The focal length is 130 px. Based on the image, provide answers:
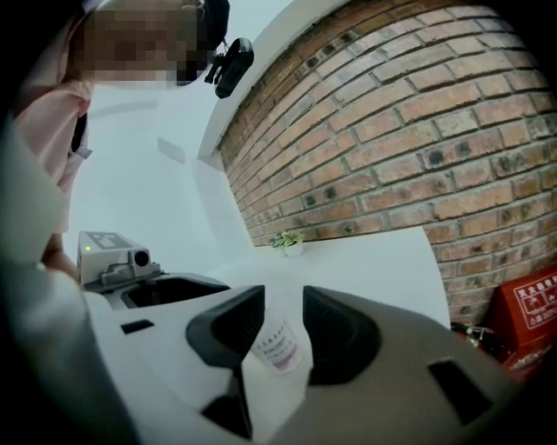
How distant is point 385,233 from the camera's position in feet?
0.963

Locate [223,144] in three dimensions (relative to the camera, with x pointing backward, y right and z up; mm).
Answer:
(-714, -373, 479)

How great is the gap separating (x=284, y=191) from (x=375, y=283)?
16.59 inches

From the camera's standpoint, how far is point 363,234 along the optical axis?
34.5 cm

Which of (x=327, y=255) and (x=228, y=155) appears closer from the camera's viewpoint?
(x=327, y=255)

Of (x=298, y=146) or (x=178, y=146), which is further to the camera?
(x=178, y=146)

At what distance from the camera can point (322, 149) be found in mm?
350

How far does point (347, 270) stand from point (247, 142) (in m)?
0.646

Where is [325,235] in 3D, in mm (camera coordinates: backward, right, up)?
(-434, 149, -50)

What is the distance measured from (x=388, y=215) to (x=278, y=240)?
326 millimetres

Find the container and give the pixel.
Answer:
(279, 340)

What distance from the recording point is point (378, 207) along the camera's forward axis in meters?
0.297

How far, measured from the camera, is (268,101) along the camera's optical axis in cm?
40.7

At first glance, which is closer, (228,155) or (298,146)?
(298,146)

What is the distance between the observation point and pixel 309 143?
1.215ft

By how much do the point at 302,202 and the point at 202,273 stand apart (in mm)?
662

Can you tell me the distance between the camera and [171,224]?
0.631 meters

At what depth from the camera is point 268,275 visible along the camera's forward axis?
35.7 centimetres
